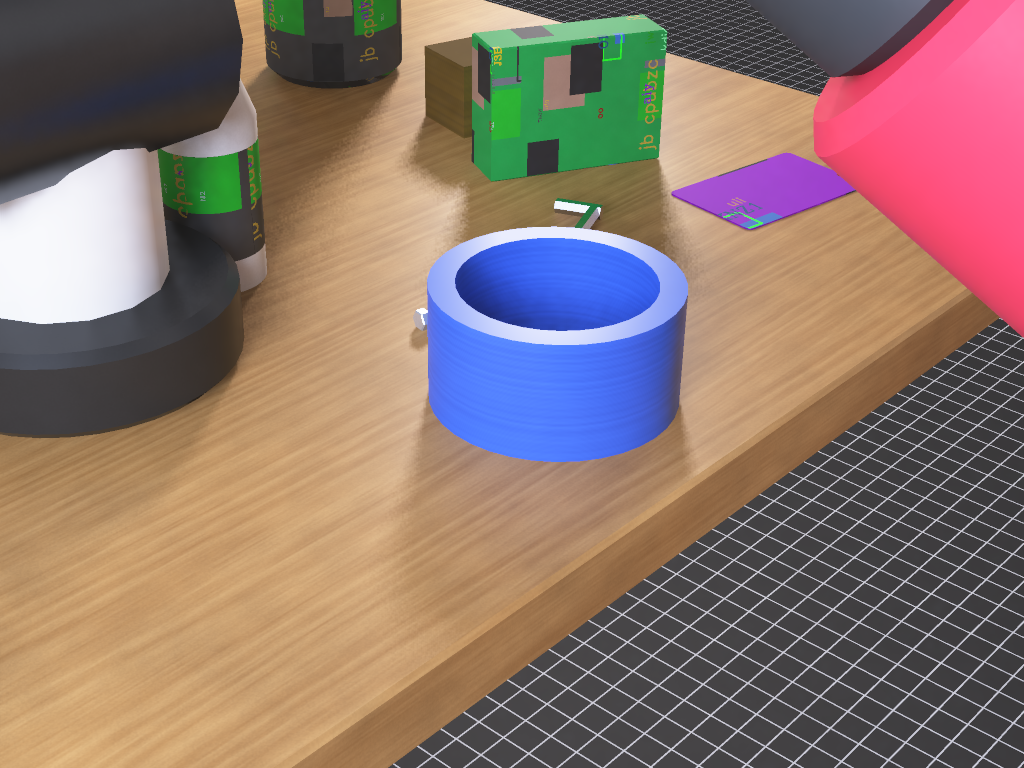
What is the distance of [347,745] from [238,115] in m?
0.293

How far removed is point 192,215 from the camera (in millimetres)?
659

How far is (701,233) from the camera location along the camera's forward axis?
74.0cm

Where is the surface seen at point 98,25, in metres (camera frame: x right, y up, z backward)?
(-0.138, 0.119, -0.530)

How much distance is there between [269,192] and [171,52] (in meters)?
0.221

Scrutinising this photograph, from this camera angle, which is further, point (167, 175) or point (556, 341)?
point (167, 175)

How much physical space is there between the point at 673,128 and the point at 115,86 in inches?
15.22

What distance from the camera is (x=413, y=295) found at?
0.682 metres

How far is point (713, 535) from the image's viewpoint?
1.557m

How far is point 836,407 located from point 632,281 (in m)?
0.097

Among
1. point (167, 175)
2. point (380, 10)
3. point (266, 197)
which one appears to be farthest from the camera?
point (380, 10)

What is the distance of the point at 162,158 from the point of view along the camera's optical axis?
654mm

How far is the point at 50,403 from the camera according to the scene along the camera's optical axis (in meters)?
0.568

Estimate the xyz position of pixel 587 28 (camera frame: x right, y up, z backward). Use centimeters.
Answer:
(3.7, 17.5, -78.2)

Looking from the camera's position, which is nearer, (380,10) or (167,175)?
(167,175)

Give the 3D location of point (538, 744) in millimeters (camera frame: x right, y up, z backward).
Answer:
(22, -295, -1302)

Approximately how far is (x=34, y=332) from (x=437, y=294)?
0.146 meters

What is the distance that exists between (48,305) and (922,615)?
1059 mm

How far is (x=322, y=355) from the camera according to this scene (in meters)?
0.635

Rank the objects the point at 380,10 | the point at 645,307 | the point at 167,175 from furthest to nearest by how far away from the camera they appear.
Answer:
1. the point at 380,10
2. the point at 167,175
3. the point at 645,307

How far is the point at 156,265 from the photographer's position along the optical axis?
60.0 cm

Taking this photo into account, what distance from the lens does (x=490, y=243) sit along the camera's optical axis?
24.25 inches

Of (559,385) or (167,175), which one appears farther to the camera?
(167,175)
